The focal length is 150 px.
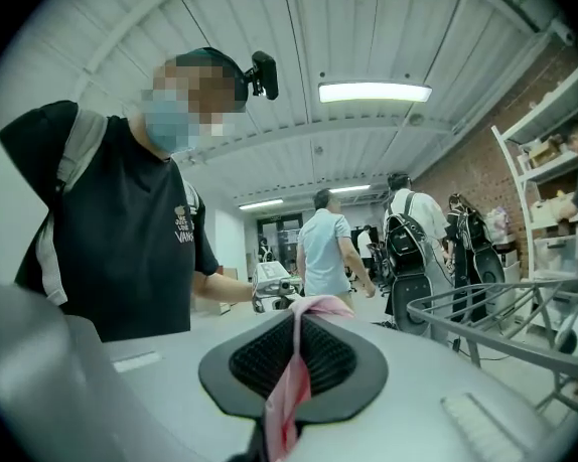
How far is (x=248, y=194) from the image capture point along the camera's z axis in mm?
4156

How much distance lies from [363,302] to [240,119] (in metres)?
3.610

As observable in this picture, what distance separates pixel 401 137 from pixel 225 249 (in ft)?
14.728

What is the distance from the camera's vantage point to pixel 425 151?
2260mm

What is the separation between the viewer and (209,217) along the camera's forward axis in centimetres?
348.9

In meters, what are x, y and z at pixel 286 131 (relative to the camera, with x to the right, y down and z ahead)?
(-0.049, -1.427, 1.973)

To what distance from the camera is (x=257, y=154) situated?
2.512 metres

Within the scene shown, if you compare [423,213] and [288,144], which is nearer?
[423,213]

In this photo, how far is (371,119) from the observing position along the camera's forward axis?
5.701 feet

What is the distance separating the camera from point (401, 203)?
101.7cm

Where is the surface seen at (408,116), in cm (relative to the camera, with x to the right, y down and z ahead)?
(149.2, -149.1, 135.4)

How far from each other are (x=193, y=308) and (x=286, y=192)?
3570 millimetres

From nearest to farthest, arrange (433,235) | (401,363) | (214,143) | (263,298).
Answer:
(401,363)
(263,298)
(433,235)
(214,143)

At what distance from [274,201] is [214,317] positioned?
2.867 m

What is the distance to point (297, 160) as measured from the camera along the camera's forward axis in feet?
9.302

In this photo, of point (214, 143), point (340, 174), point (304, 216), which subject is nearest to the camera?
point (214, 143)

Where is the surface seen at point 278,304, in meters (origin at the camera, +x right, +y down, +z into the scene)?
(-0.025, 0.165, 0.321)

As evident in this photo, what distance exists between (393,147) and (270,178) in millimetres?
2684

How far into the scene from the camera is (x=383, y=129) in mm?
1738

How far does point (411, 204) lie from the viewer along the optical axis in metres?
0.936

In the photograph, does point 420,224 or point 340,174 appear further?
point 340,174

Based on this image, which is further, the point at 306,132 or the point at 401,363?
the point at 306,132

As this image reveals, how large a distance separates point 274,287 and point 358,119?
2.467 m
